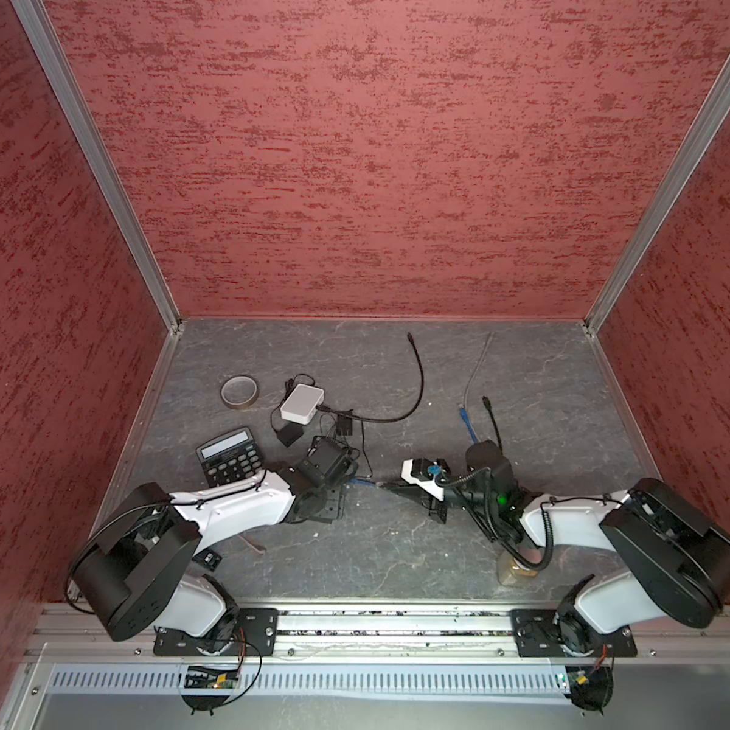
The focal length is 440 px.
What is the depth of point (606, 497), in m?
0.535
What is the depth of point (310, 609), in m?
0.788
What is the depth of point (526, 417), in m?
1.043
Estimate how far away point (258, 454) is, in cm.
95.0
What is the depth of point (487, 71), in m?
0.792
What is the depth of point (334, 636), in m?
0.763
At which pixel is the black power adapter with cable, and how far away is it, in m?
(289, 435), 0.990 m
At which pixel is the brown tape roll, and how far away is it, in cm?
(238, 391), 108.4 cm
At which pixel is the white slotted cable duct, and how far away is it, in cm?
(259, 682), 71.2 cm
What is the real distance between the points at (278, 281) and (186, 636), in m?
0.820
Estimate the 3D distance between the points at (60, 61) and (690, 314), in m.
1.296
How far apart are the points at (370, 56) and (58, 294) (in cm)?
70.7
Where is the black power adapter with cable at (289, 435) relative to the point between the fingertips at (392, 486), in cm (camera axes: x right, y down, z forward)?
-22.1, -7.1, 15.5
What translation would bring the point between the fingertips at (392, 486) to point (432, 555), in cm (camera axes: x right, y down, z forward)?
7.7, 13.4, 0.5
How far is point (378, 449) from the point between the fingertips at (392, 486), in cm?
15.4
